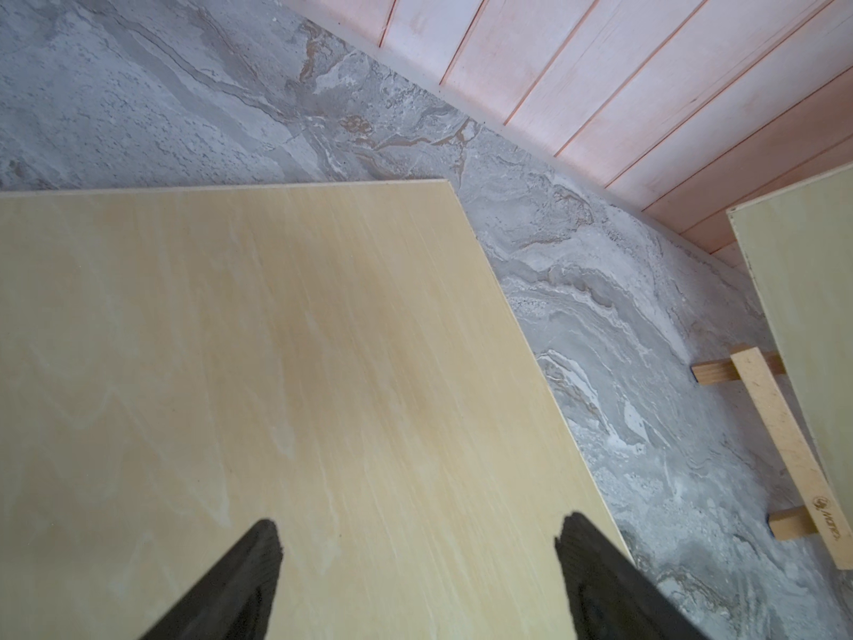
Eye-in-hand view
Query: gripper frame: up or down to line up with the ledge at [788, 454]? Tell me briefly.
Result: It's down.
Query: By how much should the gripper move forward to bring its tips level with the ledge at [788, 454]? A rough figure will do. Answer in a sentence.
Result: Along the gripper's pointing direction, the ledge at [788, 454] lies ahead of the fingertips by 6 in.
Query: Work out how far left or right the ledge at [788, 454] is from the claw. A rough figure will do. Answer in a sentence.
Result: The lateral offset of the ledge at [788, 454] from the gripper fingertips is 12 in to the right.
